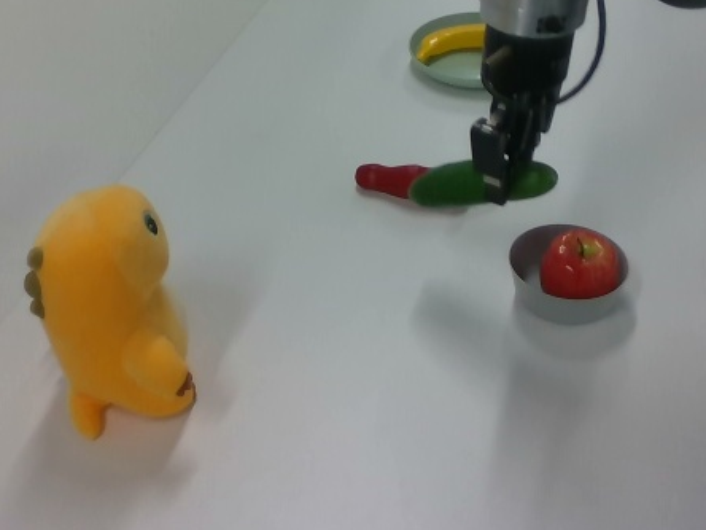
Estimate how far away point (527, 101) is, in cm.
85.2
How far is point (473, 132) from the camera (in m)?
0.832
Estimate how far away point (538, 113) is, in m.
0.876
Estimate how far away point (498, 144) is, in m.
0.827
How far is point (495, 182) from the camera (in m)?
0.886
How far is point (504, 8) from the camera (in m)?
0.784
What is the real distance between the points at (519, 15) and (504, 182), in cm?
17.3
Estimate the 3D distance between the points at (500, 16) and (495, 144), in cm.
10.8
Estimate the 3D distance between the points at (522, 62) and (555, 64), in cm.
2.9
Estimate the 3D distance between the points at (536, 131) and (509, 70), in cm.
10.0
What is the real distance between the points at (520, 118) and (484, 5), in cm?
10.9
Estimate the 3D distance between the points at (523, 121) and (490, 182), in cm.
6.9
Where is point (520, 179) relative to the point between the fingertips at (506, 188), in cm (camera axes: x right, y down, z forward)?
1.6, -0.9, 1.1
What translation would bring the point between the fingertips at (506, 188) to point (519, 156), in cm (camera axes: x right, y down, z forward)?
1.2, -3.0, 0.0
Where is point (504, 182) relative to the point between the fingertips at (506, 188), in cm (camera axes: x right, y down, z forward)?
-1.0, -0.7, -3.8
